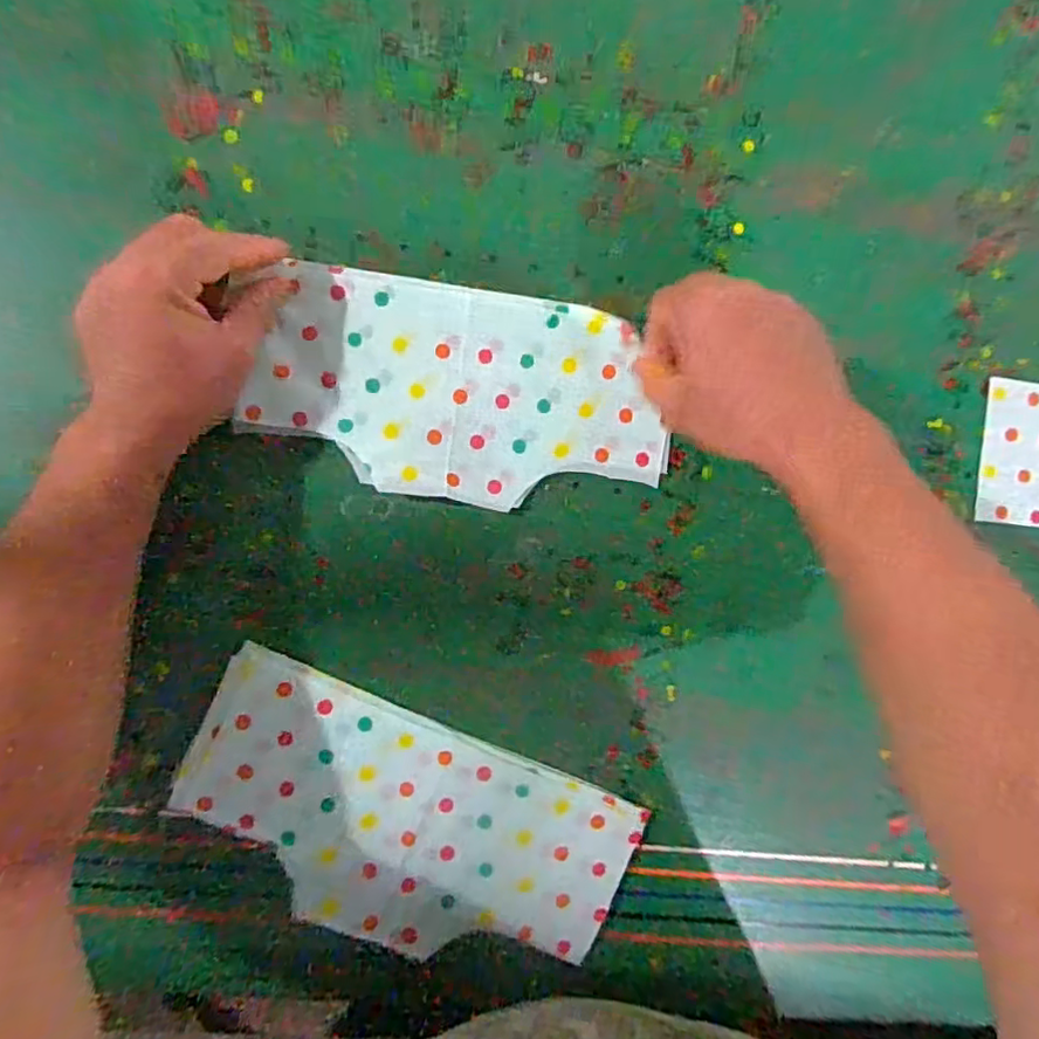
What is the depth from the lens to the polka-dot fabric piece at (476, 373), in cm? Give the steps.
Edge pixels: (253, 367), (668, 434)
Physical size across the view ≈ 27.6 cm
Size in pixels = √((668 − 253)² + (434 − 367)²) = 420 px
Focal length ≈ 710 px
Depth = focal length × physical size / size in pixels = 710 × 27.6 / 420 = 46.7 cm
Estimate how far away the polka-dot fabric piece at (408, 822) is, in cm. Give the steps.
Edge pixels: (191, 746), (607, 918)
Physical size across the view ≈ 29.2 cm
Size in pixels = √((607 − 191)² + (918 − 746)²) = 450 px
Depth = focal length × physical size / size in pixels = 710 × 29.2 / 450 = 46.1 cm
